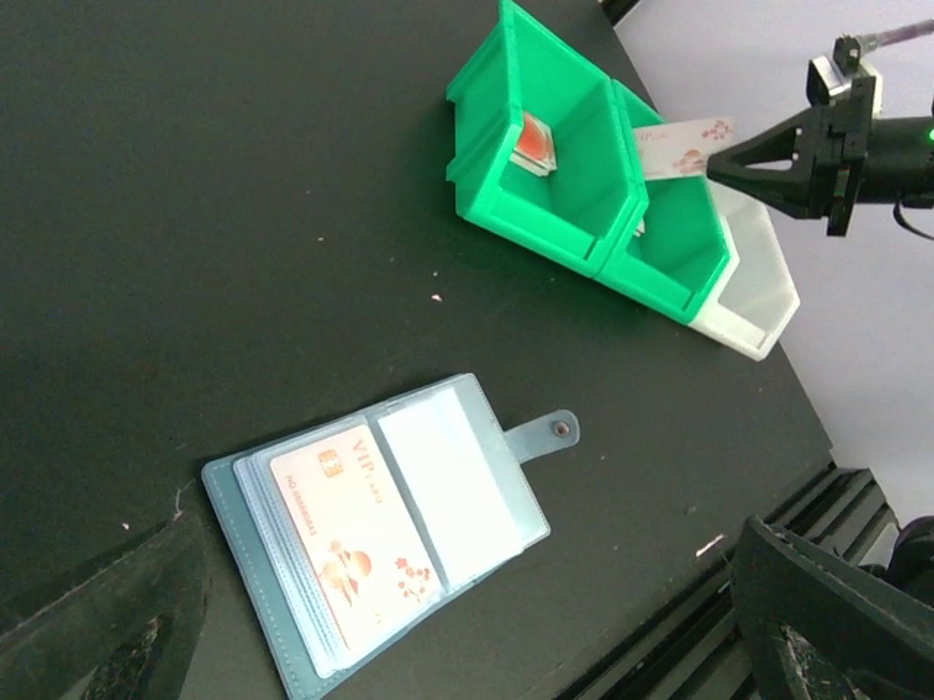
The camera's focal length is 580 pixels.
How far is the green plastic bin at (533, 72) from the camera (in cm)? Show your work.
Physical span ≈ 17.6 cm
Opposite edges: (450, 86), (644, 206)
Span in the image = √((644 - 450)² + (206 - 86)²) = 228 px
Distance from the camera = focal length · physical span / span in the image = 580 · 17.6 / 228 = 44.8 cm
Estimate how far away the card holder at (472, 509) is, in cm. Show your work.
Physical span ≈ 14.0 cm
Opposite edges: (247, 586), (522, 477)
Span in the image = √((522 - 247)² + (586 - 477)²) = 296 px
Distance from the camera = focal length · physical span / span in the image = 580 · 14.0 / 296 = 27.4 cm
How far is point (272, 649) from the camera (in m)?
0.22
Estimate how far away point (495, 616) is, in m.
0.29
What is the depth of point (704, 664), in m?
0.38
